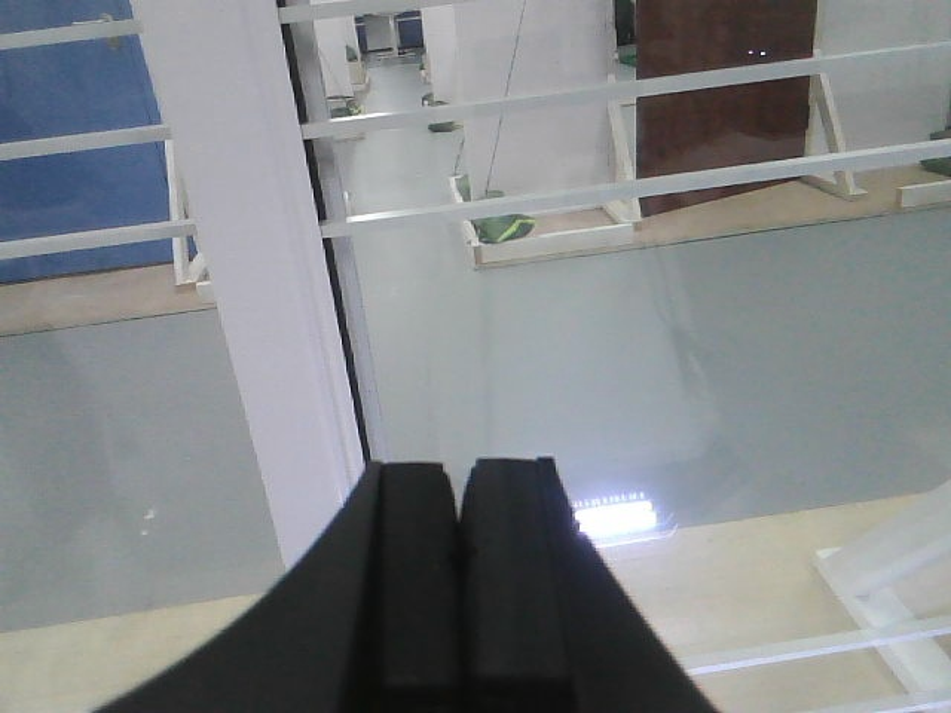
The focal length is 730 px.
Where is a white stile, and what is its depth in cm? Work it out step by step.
Location: (245, 269)
Opposite edges: (212, 283), (325, 255)
Apparent span = √((325 − 212)² + (283 − 255)²) = 116 px
True span ≈ 7.9 cm
Distance = focal length × true span ÷ apparent span = 730 × 7.9 ÷ 116 = 49.7 cm
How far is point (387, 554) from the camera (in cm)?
9.3
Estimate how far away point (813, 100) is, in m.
0.49
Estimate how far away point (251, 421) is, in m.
0.55
